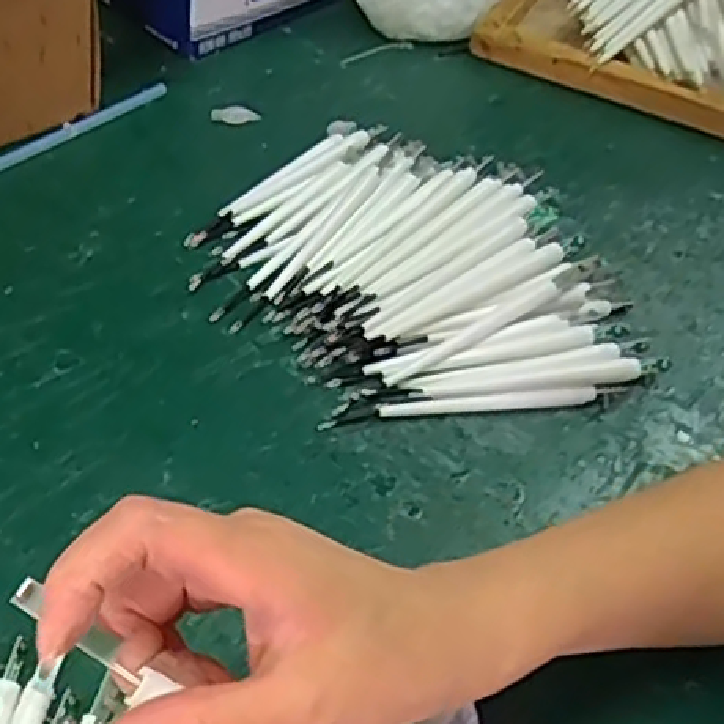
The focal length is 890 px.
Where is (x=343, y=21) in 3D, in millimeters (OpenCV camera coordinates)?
(-16, -264, 708)

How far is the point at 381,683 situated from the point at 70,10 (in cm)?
43.5

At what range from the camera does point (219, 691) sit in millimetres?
225

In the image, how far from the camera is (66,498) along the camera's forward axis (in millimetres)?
394

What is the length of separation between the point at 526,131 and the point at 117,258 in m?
0.308

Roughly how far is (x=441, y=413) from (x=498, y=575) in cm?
18.0

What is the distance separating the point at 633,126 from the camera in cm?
68.4

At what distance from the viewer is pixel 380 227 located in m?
0.527

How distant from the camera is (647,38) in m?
0.705

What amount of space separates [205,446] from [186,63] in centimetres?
34.5

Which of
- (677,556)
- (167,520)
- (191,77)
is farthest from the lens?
(191,77)

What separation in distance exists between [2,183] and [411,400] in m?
0.287

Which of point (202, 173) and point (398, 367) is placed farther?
point (202, 173)

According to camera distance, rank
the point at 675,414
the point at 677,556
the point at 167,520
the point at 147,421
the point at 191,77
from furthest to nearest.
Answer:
the point at 191,77 > the point at 675,414 > the point at 147,421 > the point at 677,556 > the point at 167,520

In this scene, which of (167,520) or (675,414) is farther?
(675,414)

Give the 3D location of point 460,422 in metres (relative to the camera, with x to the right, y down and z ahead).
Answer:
(0.049, 0.031, 0.461)

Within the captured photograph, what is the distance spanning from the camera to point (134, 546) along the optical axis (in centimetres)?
21.5

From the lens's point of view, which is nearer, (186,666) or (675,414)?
(186,666)

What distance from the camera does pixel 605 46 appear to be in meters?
0.691

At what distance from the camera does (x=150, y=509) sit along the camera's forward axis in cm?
21.9

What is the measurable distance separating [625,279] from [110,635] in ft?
1.347

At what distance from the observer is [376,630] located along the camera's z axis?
24.4cm

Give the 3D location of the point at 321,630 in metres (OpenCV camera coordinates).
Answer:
(-0.011, 0.071, 0.234)
